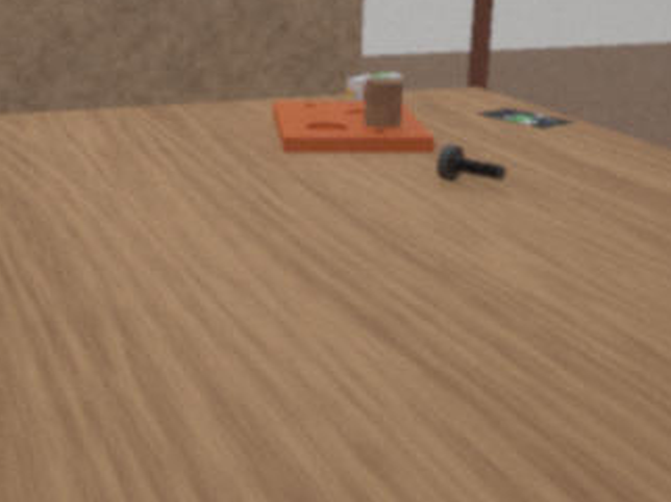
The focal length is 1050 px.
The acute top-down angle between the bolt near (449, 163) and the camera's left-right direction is 38 degrees.
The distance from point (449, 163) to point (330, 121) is 17.9 cm.
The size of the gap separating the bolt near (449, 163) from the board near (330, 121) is 7.8 cm.
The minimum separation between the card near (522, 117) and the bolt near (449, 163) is 21.6 cm.
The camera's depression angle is 19 degrees.
